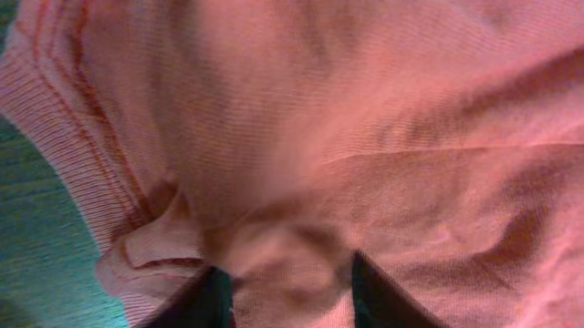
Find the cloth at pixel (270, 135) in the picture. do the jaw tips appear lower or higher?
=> Lower.
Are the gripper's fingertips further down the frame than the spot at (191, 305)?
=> No.
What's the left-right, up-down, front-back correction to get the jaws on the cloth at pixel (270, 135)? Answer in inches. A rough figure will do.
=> Left by 0 in, up by 2 in, forward by 0 in.
